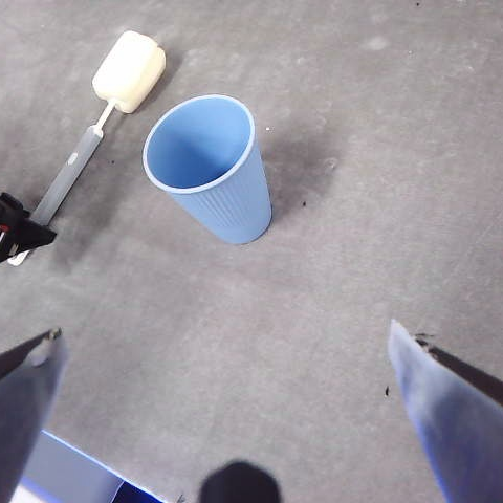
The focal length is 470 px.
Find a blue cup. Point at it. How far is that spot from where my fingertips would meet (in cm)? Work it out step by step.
Where the fingertips would meet: at (232, 341), depth ≈ 13.4 cm
Blue cup: at (201, 156), depth ≈ 38.5 cm
Forward = object depth − fingertip depth = 38.5 − 13.4 = 25.1 cm
Right of the fingertips ≈ -2.5 cm
Down from the fingertips ≈ -10.2 cm
Distance = √(forward² + right² + down²) = √(25.1² + (-2.5)² + (-10.2)²) = 27.2 cm
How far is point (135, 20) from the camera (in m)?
0.588
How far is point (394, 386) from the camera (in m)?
0.322
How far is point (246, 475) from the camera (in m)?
0.284
